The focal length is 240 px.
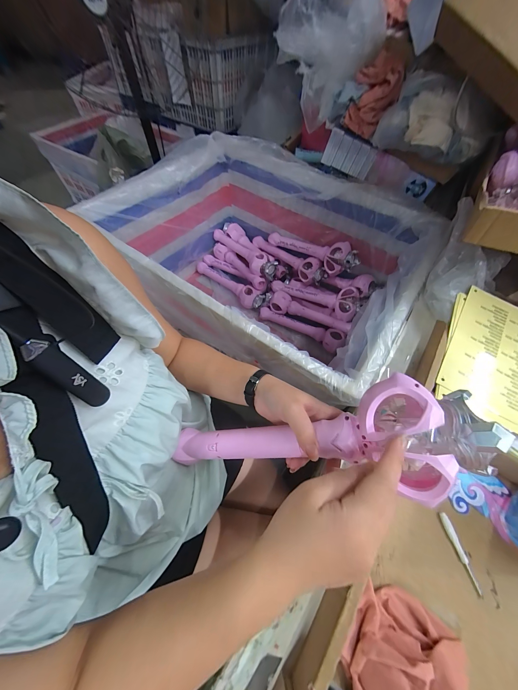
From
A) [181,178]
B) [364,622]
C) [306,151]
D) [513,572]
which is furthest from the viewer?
[306,151]

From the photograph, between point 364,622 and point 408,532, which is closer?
point 364,622

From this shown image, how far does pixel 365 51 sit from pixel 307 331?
28.17 inches

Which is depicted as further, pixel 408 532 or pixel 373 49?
pixel 373 49

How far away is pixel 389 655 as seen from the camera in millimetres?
229

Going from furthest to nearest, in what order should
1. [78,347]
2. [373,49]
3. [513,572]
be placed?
[373,49], [513,572], [78,347]

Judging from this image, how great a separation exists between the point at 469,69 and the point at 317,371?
2.157 feet

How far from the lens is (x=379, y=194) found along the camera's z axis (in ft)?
2.232

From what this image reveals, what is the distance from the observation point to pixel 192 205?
2.759 ft

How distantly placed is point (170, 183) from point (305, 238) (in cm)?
48.5

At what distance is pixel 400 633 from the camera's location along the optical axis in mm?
248

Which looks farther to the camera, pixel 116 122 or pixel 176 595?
pixel 116 122

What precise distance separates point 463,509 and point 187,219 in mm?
1022

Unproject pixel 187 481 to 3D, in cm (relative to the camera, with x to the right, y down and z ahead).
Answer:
(-10.4, 19.9, 34.6)

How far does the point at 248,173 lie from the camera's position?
84.5 cm

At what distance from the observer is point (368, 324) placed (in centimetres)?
45.7

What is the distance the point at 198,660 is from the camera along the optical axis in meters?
0.169

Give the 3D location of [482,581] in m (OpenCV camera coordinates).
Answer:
(0.271, 0.287, 0.287)

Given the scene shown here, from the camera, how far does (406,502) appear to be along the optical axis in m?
0.315

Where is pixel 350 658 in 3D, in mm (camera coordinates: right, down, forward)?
(93, 319, 241)

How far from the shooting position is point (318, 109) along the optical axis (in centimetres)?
68.8

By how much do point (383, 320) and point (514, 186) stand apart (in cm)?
29.1

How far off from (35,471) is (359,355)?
453 mm
